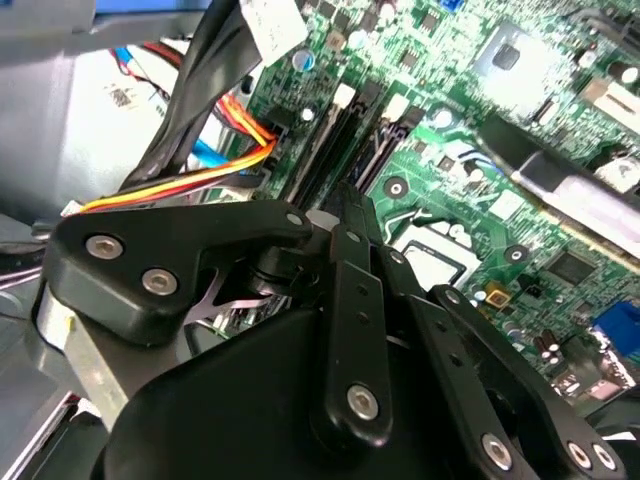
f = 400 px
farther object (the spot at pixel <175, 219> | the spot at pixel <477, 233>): The spot at pixel <477, 233>
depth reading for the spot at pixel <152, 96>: 14 centimeters
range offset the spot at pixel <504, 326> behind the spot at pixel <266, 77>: 6 centimeters
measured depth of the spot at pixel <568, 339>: 23 centimeters
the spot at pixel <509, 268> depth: 21 centimeters
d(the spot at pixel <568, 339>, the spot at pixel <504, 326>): 4 centimeters
